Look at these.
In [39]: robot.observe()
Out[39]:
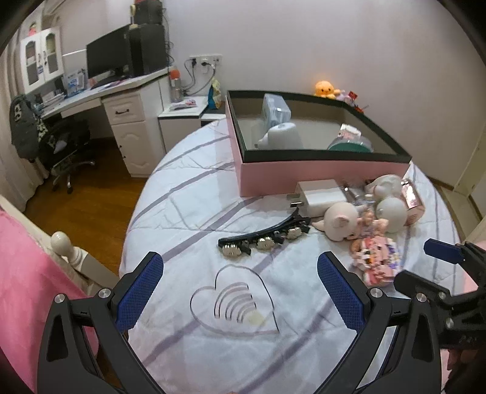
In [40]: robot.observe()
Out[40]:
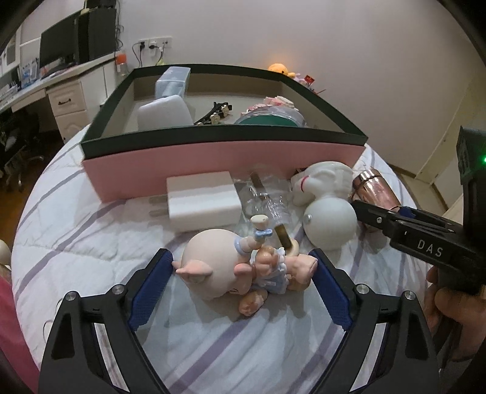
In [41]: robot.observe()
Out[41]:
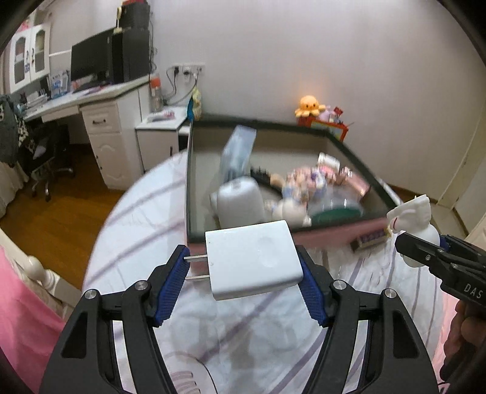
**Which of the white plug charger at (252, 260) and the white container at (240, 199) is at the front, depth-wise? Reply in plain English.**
It looks like the white plug charger is nearer.

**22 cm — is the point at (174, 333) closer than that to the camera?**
Yep.

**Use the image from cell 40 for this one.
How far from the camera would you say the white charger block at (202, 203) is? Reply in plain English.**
The camera is 12.3 cm from the white charger block at (202, 203).

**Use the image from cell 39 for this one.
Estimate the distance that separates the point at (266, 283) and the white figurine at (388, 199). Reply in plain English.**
It's about 17.0 cm.

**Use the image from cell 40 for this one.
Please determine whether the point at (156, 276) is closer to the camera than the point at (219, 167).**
Yep.

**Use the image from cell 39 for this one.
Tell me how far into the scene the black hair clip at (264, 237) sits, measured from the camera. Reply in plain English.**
Roughly 16.4 cm.

